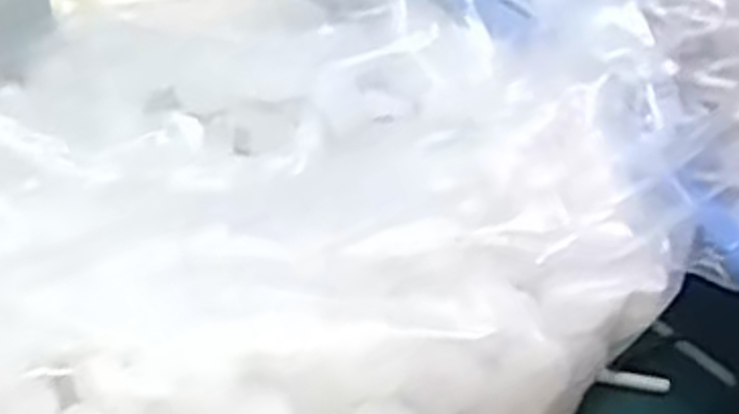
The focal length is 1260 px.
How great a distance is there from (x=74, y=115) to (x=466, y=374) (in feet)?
0.695

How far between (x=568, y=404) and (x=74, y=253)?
0.518ft

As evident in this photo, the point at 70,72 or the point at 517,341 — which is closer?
the point at 517,341

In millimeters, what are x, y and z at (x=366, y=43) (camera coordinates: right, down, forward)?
(-1, -66, 516)

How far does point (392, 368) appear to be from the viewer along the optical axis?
0.353m

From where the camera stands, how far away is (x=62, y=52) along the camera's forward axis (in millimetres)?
496

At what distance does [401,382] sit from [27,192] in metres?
0.117

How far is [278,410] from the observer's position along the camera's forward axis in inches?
13.72

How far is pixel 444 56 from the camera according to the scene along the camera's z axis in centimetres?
46.2

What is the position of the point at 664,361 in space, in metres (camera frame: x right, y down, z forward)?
(0.111, 0.058, 0.468)

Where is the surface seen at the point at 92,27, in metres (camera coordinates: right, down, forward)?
(-0.107, -0.069, 0.499)

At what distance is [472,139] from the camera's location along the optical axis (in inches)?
13.94

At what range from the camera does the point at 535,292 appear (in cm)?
38.2

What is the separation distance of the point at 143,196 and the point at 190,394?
0.214 feet

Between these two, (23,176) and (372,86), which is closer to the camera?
(23,176)

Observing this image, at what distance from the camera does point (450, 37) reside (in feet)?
1.509

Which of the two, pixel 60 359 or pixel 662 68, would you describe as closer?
pixel 60 359

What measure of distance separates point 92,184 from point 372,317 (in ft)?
0.303

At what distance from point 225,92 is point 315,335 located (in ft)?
0.587

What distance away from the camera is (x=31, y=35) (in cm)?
49.4

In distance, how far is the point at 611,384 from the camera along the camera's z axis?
1.512ft
